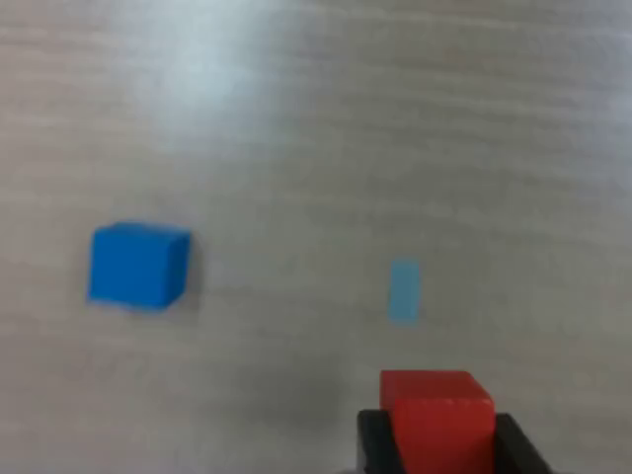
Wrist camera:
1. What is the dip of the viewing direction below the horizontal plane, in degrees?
80
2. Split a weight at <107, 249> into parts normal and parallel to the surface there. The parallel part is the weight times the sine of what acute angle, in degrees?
1
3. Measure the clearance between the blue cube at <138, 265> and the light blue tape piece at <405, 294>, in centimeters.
7.3
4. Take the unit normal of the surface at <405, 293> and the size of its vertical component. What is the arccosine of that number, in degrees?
1
